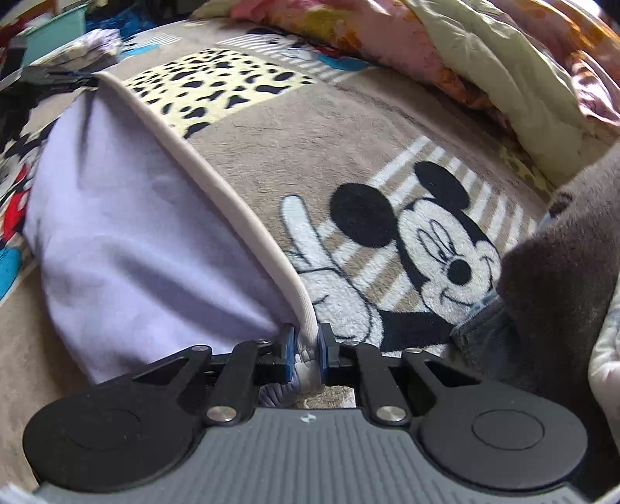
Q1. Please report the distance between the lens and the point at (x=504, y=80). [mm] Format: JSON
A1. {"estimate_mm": 267}

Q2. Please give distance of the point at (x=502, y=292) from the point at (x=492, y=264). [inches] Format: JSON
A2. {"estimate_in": 3.8}

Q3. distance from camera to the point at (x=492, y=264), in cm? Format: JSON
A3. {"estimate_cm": 21.1}

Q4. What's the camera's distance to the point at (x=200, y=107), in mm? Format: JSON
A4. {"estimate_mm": 301}

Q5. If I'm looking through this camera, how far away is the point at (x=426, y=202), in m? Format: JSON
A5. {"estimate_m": 0.240}

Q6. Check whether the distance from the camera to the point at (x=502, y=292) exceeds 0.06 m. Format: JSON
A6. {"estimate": true}

